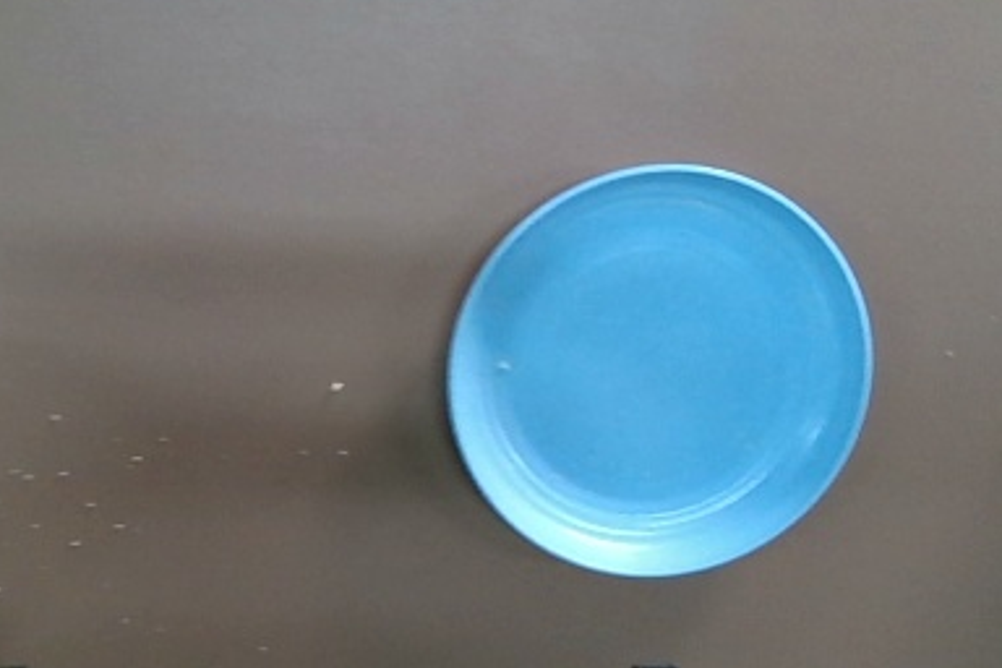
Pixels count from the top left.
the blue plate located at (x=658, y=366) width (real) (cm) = 19.8
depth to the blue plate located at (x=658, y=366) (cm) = 48.7
